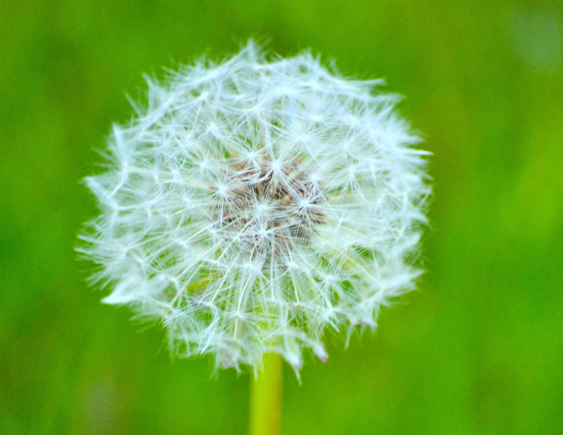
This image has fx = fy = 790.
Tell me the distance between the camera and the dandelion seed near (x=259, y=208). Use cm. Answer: 9.5 cm.
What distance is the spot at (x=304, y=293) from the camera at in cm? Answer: 9.9 cm.
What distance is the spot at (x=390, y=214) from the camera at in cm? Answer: 10.1 cm.
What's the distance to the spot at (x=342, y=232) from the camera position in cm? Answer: 9.8 cm.
